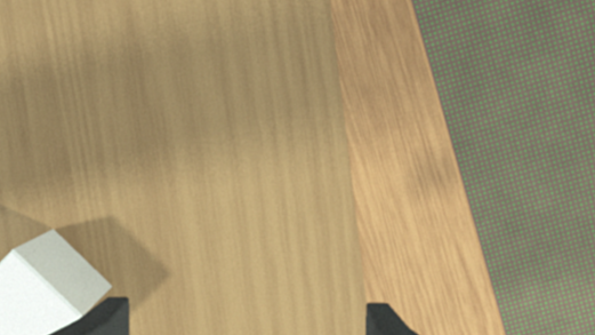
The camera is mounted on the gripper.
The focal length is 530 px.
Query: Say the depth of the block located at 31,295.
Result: About 23 cm.
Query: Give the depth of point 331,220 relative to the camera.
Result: About 28 cm.
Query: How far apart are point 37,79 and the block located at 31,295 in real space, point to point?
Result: About 11 cm.
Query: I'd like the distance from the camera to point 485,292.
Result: About 28 cm.
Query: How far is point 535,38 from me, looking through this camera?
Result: About 94 cm.
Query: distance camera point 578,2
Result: About 93 cm.
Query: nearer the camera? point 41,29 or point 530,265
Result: Point 41,29.
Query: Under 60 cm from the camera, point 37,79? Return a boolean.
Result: True
